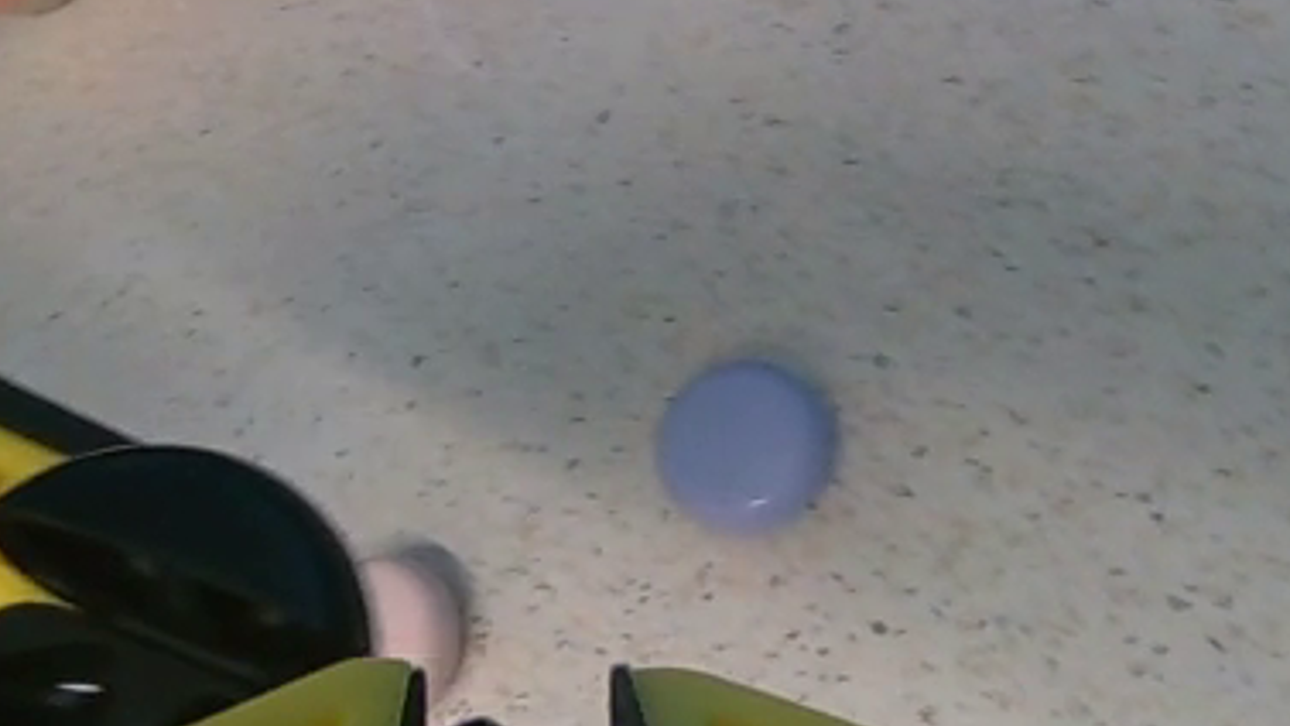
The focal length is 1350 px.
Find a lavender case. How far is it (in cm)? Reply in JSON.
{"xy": [744, 443], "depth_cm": 36.5}
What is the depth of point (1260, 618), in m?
0.306
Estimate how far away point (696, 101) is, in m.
0.450
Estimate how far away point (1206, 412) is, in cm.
33.2
